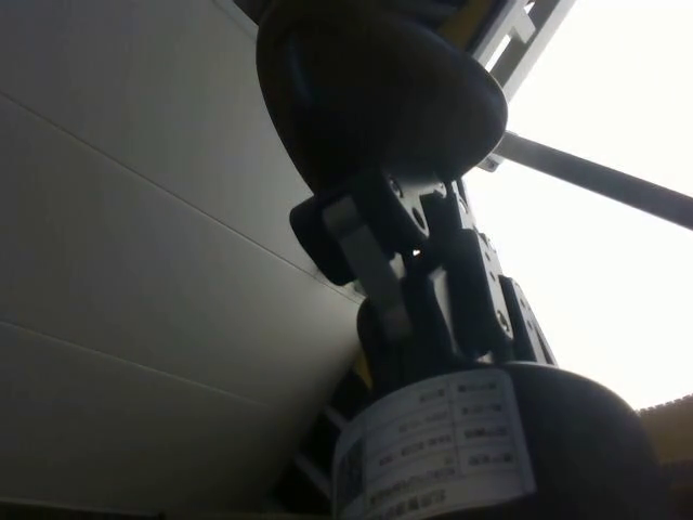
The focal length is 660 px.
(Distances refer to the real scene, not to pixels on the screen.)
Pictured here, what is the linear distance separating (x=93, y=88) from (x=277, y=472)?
1.25 m

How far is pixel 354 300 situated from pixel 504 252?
492 mm

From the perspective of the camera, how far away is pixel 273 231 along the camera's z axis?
171.1 cm

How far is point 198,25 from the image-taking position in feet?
4.57

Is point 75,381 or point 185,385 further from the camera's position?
point 185,385

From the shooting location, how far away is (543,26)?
167.8cm

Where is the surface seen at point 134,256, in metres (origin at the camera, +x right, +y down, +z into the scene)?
(-0.483, -0.035, 1.494)

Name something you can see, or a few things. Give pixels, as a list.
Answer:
- cup (379, 98)

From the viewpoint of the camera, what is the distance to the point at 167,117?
142.8 cm

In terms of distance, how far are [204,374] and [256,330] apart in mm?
177

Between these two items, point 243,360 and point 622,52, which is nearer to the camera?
point 622,52

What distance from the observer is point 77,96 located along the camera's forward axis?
1304 millimetres

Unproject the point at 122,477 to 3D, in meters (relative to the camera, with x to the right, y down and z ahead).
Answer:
(-0.566, 0.516, 1.667)

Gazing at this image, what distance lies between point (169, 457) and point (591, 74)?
4.689ft

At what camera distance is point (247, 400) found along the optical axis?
1.85 meters

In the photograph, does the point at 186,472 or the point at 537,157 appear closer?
the point at 537,157

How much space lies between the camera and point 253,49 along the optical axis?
4.866 feet

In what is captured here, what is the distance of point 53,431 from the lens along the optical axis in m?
1.50
